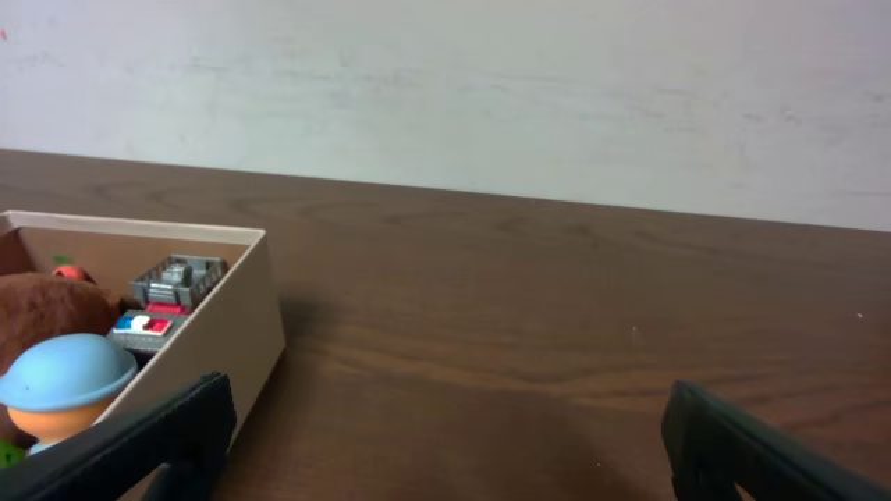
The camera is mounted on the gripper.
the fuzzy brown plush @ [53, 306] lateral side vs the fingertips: Left
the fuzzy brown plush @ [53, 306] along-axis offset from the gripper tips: 14.4 centimetres
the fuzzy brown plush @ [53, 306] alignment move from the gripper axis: 22.2 centimetres left; 6.5 centimetres down
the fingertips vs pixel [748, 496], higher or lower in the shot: Higher
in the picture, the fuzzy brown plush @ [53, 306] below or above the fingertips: Above
